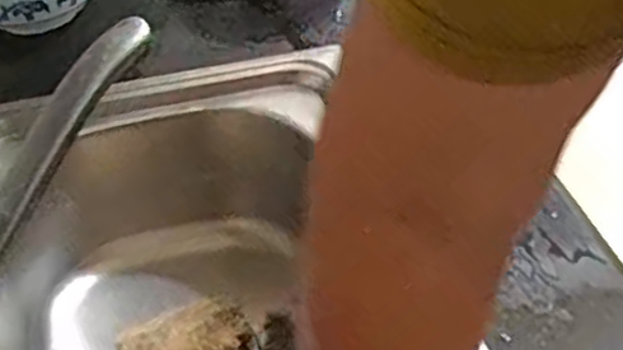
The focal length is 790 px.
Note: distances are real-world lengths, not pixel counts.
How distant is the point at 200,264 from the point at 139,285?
59 mm

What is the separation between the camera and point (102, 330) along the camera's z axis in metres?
0.677

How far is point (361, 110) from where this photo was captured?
0.303 m

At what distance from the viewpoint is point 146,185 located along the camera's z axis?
0.698 meters

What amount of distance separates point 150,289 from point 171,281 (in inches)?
0.78

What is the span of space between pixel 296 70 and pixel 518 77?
0.447 m

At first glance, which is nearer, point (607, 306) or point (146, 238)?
point (607, 306)

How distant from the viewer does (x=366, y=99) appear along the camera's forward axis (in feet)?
0.988

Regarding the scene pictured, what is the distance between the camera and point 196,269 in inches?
28.61

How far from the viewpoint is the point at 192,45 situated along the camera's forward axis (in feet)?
2.454

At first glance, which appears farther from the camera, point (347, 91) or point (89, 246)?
point (89, 246)

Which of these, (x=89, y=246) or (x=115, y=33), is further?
(x=89, y=246)

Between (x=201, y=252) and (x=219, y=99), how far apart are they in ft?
0.483

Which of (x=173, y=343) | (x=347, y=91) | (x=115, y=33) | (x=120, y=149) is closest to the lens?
(x=347, y=91)

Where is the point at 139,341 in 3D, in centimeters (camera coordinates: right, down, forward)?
(-13.2, 12.7, 60.0)

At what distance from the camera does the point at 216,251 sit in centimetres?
72.8

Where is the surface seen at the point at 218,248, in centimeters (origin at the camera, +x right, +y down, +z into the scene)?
(-8.6, 6.8, 72.9)

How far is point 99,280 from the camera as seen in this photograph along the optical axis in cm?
71.3

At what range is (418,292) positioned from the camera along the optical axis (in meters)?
0.321

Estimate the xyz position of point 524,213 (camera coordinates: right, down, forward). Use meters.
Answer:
(0.082, 0.015, 0.318)

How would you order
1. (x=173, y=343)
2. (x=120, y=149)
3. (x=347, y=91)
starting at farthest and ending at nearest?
(x=120, y=149) → (x=173, y=343) → (x=347, y=91)

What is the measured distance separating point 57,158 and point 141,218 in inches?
11.30

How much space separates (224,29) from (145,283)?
0.252 metres
